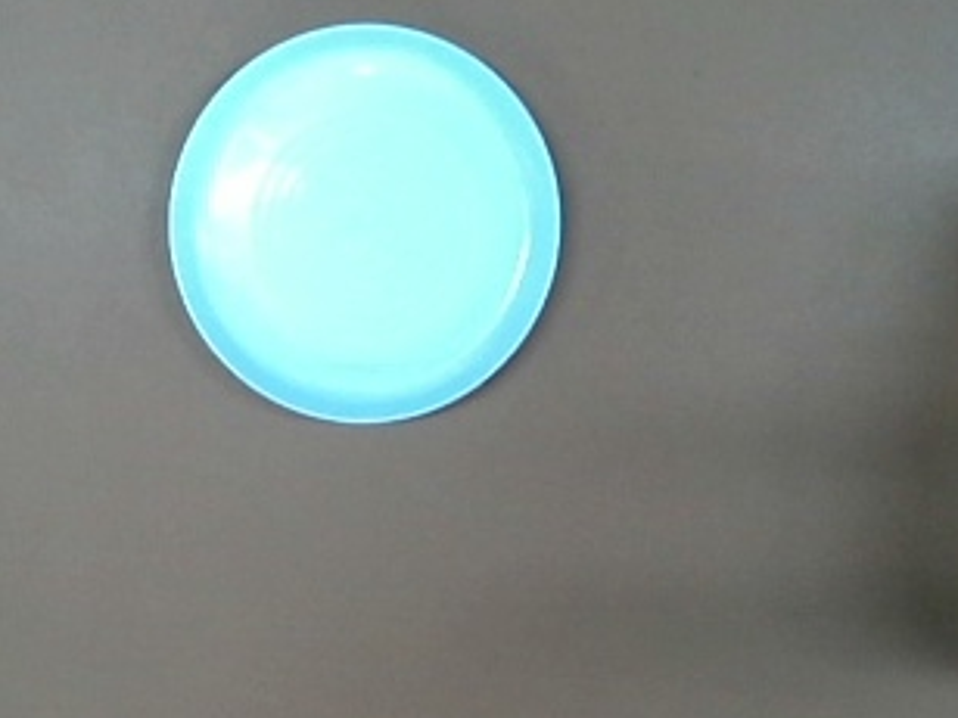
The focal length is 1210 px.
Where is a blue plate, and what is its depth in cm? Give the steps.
Location: (362, 184)
Opposite edges: (365, 26), (365, 421)
Size in pixels = 421 - 26 = 395 px
Actual size: about 18.5 cm
Distance from the camera = focal length * actual size / size in pixels = 1210 * 18.5 / 395 = 56.7 cm
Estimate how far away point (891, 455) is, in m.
0.594
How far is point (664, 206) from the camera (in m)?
0.579
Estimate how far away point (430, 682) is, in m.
0.627
